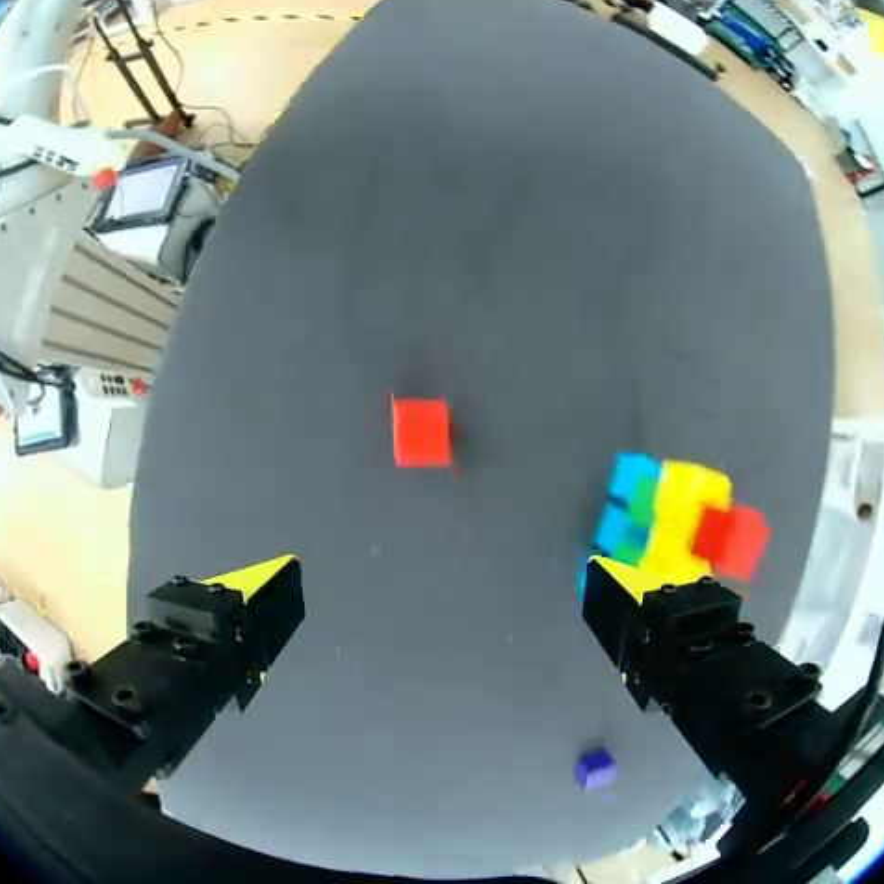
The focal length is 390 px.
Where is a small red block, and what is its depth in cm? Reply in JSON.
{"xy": [418, 418], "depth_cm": 20.5}
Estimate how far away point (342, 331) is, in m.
0.229
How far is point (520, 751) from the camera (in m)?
0.243
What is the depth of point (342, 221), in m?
0.229
